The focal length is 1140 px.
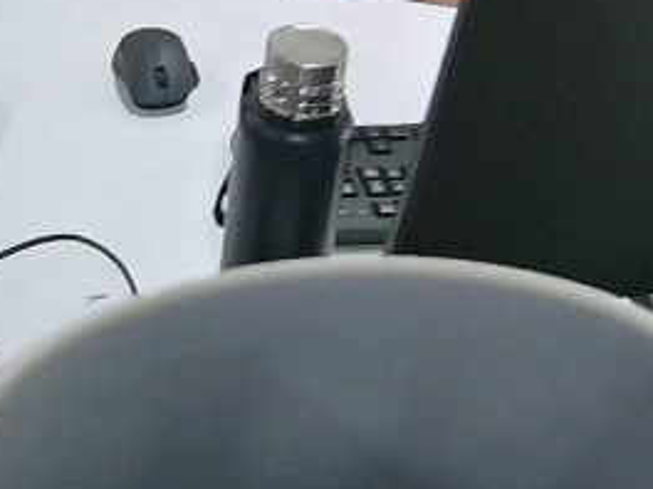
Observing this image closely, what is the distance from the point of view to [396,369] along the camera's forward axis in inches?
5.85

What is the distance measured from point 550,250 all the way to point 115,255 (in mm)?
329

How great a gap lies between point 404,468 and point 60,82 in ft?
2.884

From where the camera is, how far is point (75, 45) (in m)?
1.033

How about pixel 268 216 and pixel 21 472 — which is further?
pixel 268 216

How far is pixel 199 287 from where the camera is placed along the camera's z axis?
14.1cm

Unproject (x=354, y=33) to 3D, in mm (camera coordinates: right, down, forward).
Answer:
(28, -210, 1126)

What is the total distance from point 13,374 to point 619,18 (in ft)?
1.416

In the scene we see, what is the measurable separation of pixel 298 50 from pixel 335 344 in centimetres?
51.3

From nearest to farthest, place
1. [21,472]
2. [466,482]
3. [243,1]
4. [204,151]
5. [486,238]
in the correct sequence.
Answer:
[21,472]
[466,482]
[486,238]
[204,151]
[243,1]

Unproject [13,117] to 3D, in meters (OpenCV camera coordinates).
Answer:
(-0.259, -0.105, 0.931)

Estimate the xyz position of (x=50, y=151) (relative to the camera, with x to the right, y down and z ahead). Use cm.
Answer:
(-22.1, -7.4, 90.4)

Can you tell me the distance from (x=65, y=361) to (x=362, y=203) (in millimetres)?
748

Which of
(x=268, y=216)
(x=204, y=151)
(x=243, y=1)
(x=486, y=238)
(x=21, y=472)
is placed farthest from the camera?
(x=243, y=1)

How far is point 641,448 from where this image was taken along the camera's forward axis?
0.139 meters

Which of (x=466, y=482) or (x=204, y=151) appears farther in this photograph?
(x=204, y=151)

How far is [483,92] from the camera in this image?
520 mm

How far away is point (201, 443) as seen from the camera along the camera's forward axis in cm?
14.9

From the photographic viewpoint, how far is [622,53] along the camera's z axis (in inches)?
20.79

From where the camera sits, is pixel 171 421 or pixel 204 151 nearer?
pixel 171 421

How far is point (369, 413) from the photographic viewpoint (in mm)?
152

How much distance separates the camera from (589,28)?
0.510 metres
